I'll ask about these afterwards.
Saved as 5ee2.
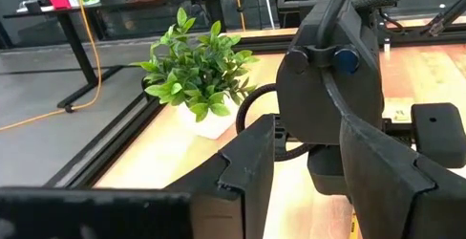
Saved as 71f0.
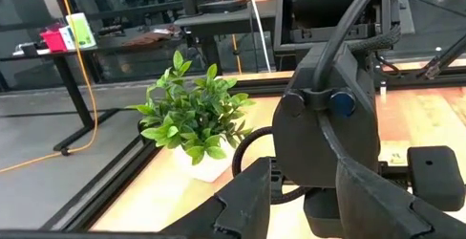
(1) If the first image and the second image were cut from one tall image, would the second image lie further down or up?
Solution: up
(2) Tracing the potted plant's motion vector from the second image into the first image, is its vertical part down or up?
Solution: up
